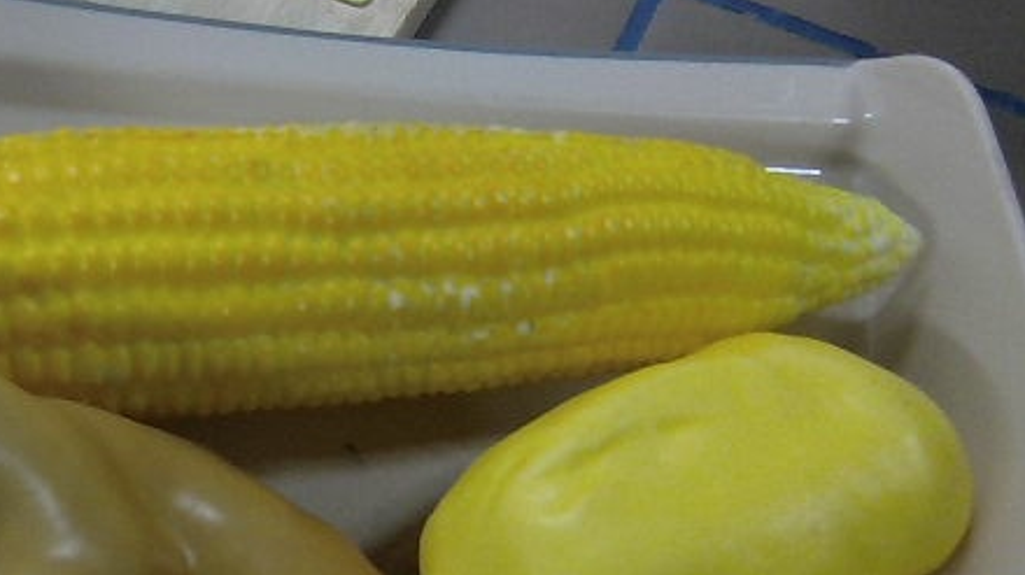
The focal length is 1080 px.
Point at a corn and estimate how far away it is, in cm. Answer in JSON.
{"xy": [129, 268], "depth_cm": 16.7}
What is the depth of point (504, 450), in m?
0.174
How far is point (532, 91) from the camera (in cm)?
23.1
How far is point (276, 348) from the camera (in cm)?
17.6
